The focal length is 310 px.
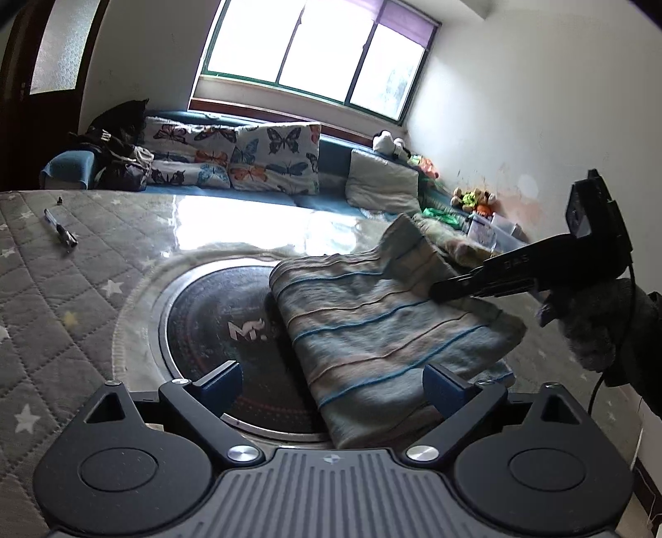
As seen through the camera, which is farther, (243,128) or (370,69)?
(370,69)

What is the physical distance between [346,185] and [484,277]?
2.03m

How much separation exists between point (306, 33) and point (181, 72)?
53.54 inches

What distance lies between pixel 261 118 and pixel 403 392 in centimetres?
239.6

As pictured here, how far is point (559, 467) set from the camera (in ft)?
0.14

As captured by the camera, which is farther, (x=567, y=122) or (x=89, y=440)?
(x=567, y=122)

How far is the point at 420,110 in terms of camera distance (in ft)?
8.66

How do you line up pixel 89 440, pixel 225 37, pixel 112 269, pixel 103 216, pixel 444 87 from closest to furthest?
pixel 89 440 → pixel 112 269 → pixel 103 216 → pixel 225 37 → pixel 444 87

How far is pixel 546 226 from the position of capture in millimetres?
1610

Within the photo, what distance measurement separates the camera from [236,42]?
190.6cm

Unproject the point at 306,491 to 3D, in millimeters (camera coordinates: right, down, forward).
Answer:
(-5, 37, 47)

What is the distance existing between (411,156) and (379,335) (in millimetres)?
2530

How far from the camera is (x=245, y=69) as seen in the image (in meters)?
2.11

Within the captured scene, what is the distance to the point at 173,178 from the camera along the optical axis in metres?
1.39

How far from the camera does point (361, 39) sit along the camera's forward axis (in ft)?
7.28

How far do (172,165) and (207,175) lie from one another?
0.22 meters

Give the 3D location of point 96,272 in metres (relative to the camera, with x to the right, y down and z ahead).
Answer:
(-0.254, -0.018, 0.257)

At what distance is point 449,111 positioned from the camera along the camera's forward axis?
2316 millimetres

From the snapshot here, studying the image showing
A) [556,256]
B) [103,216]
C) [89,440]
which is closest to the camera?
[89,440]

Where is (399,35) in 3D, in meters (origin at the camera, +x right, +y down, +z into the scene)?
(0.679, -2.586, 2.263)

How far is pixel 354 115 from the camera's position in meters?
2.59

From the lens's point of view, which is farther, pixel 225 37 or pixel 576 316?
pixel 225 37

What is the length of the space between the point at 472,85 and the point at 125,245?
9.312 feet
